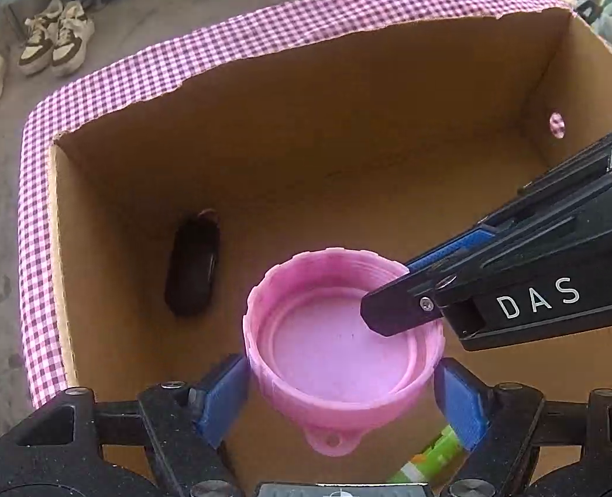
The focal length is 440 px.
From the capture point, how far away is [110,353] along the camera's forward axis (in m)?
0.16

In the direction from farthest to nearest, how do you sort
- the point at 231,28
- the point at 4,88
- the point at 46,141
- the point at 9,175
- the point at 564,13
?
the point at 4,88 > the point at 9,175 > the point at 231,28 > the point at 46,141 > the point at 564,13

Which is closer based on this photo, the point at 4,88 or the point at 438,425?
the point at 438,425

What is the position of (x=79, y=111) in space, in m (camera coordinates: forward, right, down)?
(0.327, -0.193, -0.116)

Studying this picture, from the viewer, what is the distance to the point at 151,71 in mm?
341

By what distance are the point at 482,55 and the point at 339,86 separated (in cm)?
9.1

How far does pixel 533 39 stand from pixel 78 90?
1.182 feet

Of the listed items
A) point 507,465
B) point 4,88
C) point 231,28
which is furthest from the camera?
point 4,88

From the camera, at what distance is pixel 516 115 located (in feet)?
0.94

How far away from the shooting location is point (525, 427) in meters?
0.07

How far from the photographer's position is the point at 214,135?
21.9 cm

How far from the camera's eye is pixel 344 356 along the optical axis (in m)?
0.15

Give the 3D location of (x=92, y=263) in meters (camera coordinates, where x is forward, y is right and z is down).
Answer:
(0.174, -0.092, 0.006)

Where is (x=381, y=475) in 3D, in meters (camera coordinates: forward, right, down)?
(0.198, 0.036, 0.113)

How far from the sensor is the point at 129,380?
16.9 centimetres

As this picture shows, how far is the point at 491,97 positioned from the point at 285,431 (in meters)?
0.24

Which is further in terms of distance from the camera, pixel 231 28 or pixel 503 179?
pixel 231 28

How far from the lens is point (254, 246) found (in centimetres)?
25.6

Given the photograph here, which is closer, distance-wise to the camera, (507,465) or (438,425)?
(507,465)

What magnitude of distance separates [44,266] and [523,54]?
34.0 centimetres

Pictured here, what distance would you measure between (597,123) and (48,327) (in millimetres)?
366

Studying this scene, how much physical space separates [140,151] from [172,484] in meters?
0.18

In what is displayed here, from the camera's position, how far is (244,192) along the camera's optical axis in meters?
0.26
